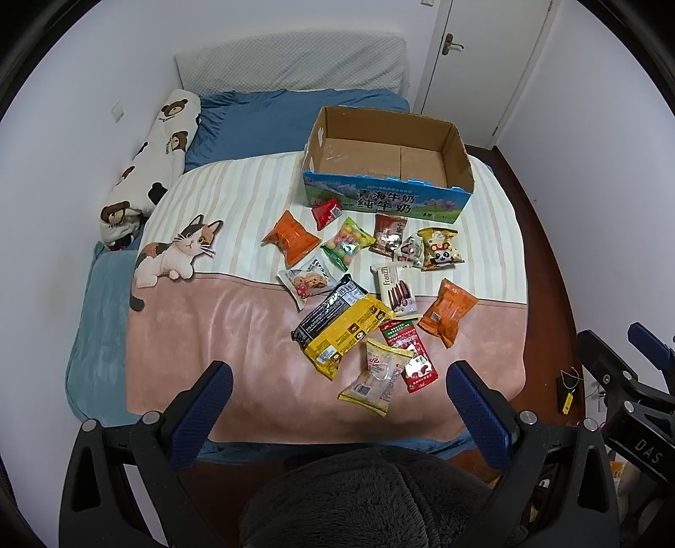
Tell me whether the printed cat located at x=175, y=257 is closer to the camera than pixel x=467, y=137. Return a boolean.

true

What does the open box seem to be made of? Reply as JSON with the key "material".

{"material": "cardboard"}

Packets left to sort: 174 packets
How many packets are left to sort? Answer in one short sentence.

There are 174 packets left to sort.

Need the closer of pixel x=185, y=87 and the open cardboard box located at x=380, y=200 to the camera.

The open cardboard box located at x=380, y=200 is in front.

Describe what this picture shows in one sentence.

Various colourful snack packets are spread out on a bed in front of an open box, with black gripper arms visible at the edges of the view.

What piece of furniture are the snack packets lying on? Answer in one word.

Bed

